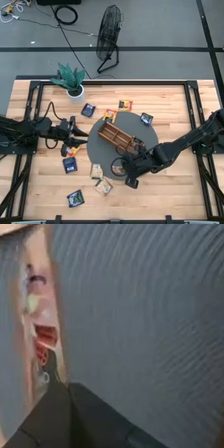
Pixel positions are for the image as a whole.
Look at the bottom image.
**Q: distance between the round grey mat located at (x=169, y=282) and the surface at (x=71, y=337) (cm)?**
6.5cm

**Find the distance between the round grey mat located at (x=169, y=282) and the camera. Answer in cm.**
22.2cm

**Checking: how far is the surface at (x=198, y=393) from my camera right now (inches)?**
8.4in

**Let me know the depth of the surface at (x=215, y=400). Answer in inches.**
8.4in

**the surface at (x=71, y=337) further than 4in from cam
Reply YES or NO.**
YES

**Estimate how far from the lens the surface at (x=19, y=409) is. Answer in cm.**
20.3cm

